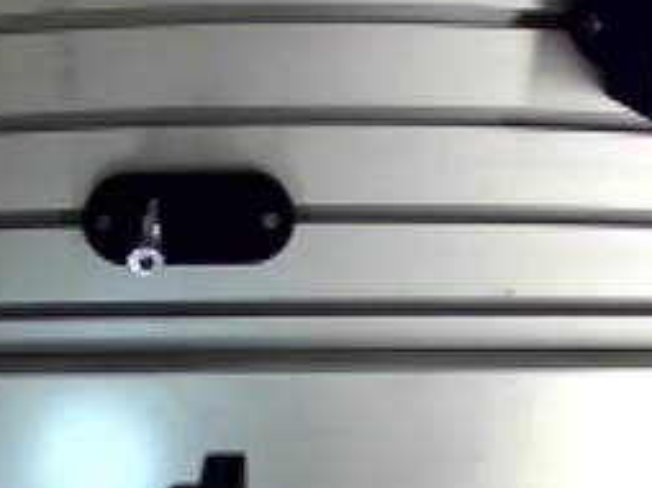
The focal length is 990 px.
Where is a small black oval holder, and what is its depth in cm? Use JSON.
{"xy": [186, 222], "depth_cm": 46.6}
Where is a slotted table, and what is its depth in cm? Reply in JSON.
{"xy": [568, 265], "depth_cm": 50.2}
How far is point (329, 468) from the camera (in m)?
0.54
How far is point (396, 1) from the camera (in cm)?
44.5
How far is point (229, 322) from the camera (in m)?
0.51
